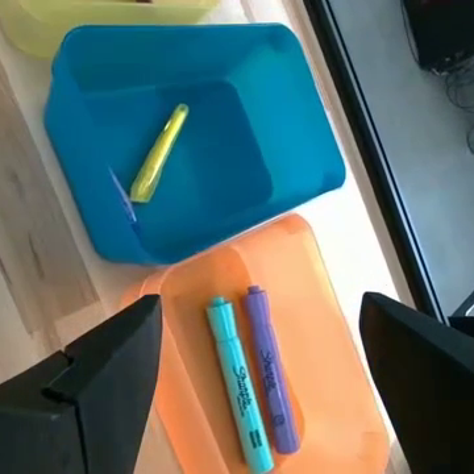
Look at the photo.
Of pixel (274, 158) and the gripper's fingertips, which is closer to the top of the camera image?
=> pixel (274, 158)
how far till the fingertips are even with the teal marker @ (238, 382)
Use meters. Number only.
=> 0.139
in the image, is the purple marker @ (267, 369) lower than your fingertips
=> yes
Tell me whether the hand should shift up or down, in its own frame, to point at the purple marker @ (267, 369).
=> down
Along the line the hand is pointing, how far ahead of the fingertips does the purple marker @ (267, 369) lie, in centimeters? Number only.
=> 15.9
